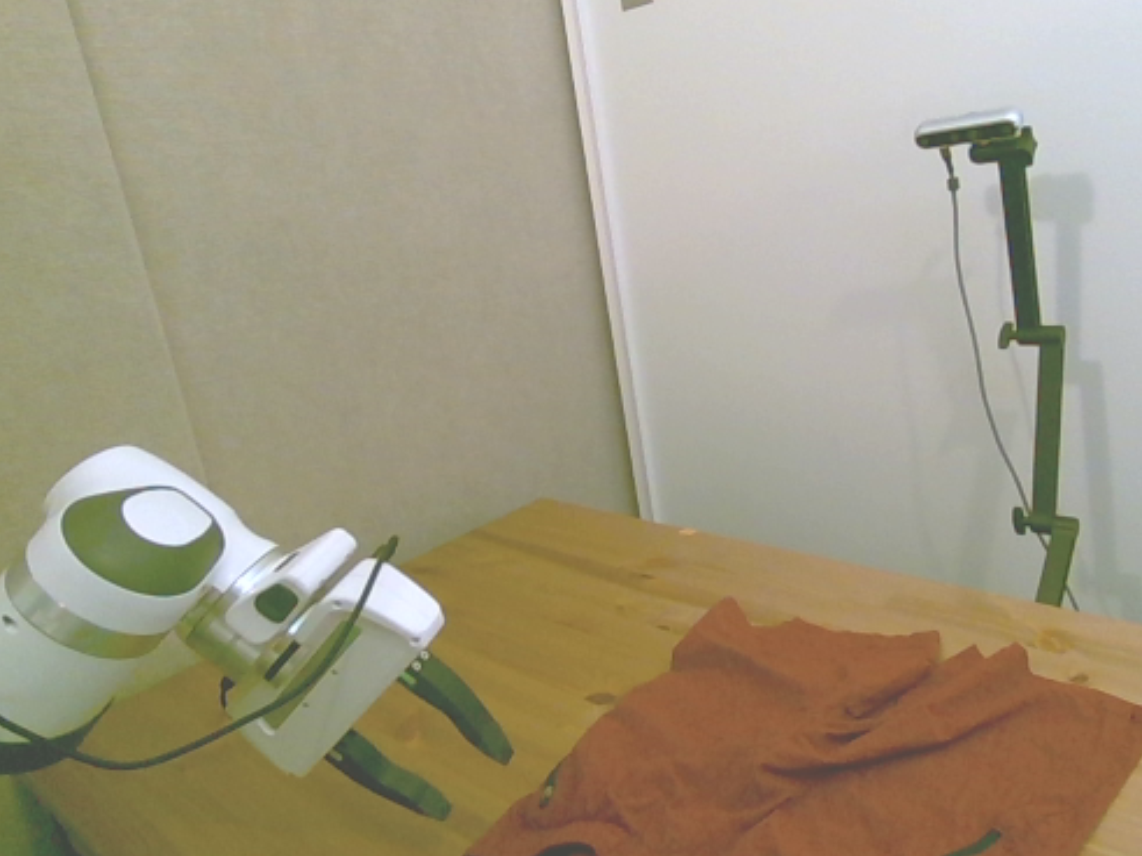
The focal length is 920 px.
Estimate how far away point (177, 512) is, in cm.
57.3
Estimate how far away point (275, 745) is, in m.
0.68
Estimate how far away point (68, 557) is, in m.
0.51
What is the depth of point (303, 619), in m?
0.61
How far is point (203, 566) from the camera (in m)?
0.56
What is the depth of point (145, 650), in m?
0.55
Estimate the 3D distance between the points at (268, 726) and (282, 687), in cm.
4.4
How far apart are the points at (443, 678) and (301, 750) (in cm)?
13.1
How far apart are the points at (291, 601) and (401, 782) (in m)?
0.18
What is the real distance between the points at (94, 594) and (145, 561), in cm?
3.0
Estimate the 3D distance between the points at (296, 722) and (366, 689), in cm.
7.4
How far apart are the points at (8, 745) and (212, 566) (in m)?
0.14
